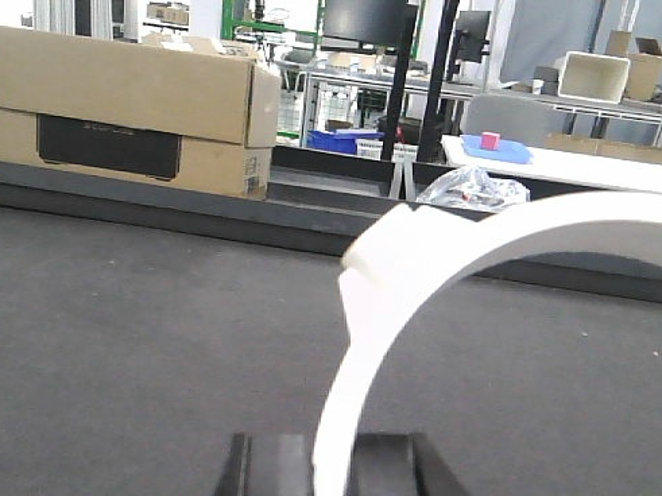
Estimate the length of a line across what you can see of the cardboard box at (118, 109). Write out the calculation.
Actual size ≈ 21.4 cm
Opposite edges: (110, 175), (128, 43)
Apparent size = √((128 - 110)² + (175 - 43)²) = 133 px
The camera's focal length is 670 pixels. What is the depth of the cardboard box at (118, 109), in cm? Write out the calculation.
Distance from the camera = focal length · actual size / apparent size = 670 · 21.4 / 133 = 107.8 cm
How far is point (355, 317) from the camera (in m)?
0.139
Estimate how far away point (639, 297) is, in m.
1.081
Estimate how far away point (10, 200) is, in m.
1.144
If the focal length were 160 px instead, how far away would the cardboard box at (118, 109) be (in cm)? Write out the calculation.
Distance from the camera = focal length · actual size / apparent size = 160 · 21.4 / 133 = 25.7 cm
